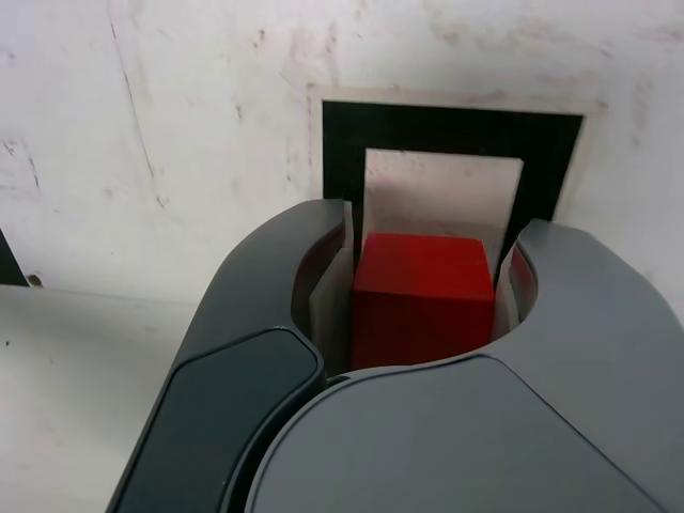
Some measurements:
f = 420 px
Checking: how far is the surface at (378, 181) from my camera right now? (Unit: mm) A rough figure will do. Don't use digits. One hundred seventy-five millimetres.
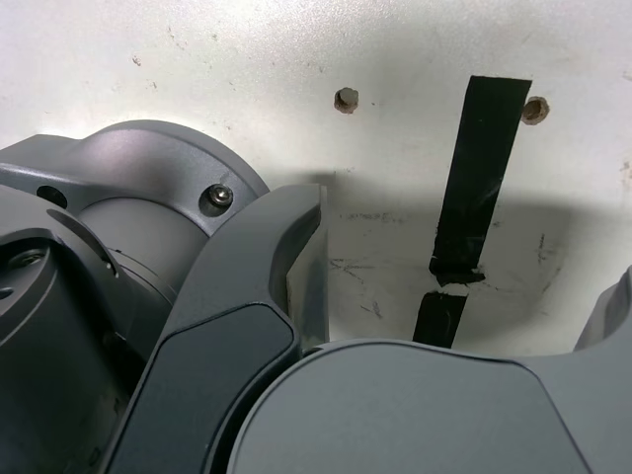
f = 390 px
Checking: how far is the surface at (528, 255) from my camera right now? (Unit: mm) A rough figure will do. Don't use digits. One hundred fifty-seven millimetres.
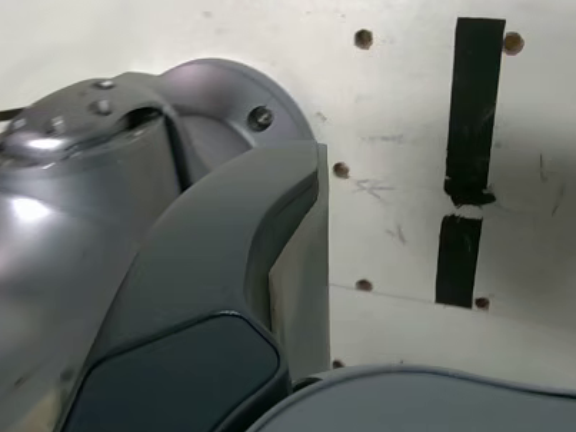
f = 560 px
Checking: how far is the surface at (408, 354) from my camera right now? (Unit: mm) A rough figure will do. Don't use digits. Three hundred twenty-five millimetres.
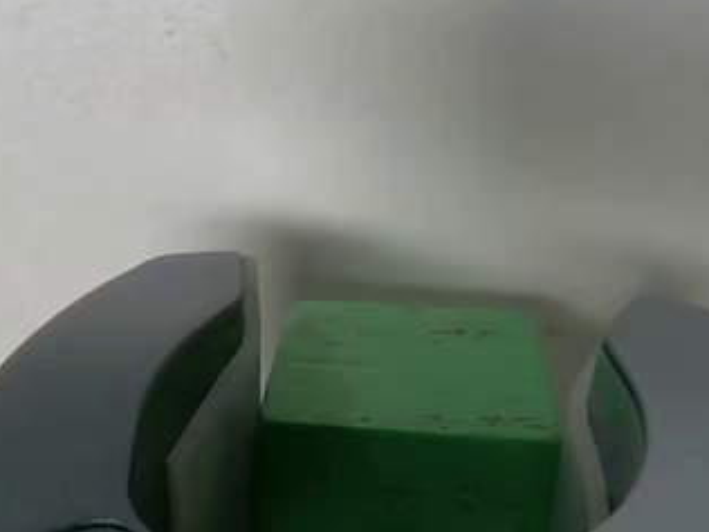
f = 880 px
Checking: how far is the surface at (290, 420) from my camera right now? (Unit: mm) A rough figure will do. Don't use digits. One hundred fourteen millimetres.
